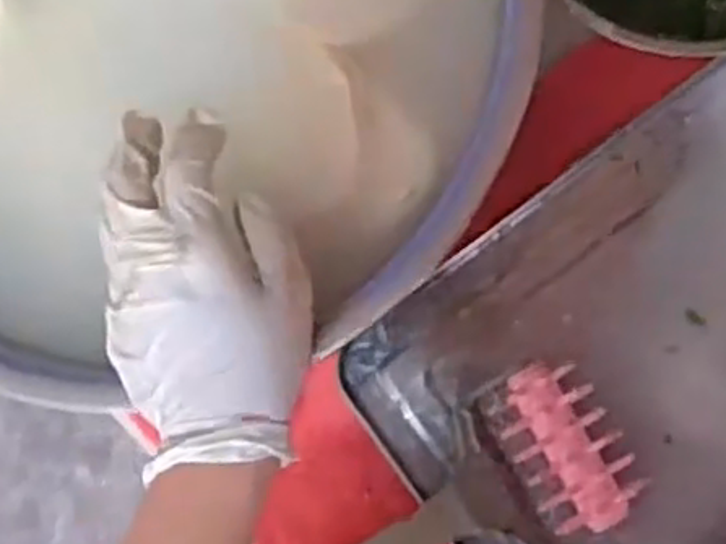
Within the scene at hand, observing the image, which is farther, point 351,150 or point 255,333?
point 351,150

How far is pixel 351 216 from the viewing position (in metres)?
0.492

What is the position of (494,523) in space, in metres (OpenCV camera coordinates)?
(0.066, 0.126, 0.519)

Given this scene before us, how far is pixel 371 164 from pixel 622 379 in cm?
17.4

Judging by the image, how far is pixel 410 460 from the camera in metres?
0.547

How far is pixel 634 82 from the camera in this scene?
55.5 centimetres

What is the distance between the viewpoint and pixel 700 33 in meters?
0.539

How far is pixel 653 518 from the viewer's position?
0.529 meters

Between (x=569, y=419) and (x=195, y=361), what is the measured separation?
18.3 cm

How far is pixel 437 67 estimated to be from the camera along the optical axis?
51.8 cm

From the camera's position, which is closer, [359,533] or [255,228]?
[255,228]

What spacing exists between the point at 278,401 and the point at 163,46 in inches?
8.27

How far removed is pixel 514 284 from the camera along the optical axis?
0.558 metres

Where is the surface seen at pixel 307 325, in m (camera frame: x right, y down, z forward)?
(-0.023, 0.023, 0.459)

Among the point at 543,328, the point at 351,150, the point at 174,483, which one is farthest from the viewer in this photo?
the point at 543,328

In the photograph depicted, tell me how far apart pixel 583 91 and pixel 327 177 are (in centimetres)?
15.6

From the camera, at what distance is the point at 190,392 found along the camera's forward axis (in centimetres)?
45.1

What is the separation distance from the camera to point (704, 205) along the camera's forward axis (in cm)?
54.9

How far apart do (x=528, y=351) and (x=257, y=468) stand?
178mm

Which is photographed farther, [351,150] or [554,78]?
[554,78]

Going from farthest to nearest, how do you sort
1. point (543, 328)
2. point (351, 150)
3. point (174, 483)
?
point (543, 328) → point (351, 150) → point (174, 483)

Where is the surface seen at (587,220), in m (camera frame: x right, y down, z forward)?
(0.120, -0.028, 0.557)

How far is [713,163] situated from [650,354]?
0.107 m
